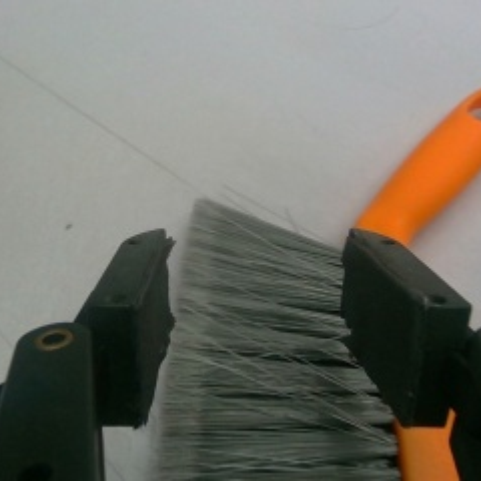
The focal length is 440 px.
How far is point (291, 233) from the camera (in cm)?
17.0
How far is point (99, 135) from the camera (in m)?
0.207
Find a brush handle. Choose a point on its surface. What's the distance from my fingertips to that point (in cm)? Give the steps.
Where the fingertips would meet: pixel (252, 265), depth ~ 11.2 cm
Brush handle: pixel (437, 169), depth ~ 16.4 cm
Ahead = object depth - fingertip depth = 16.4 - 11.2 = 5.2 cm
Right of the fingertips ~ 7.4 cm
Down from the fingertips ~ -3.3 cm
Distance = sqrt(ahead**2 + right**2 + down**2) = sqrt(5.2**2 + 7.4**2 + (-3.3)**2) = 9.6 cm
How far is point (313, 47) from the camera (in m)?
0.234
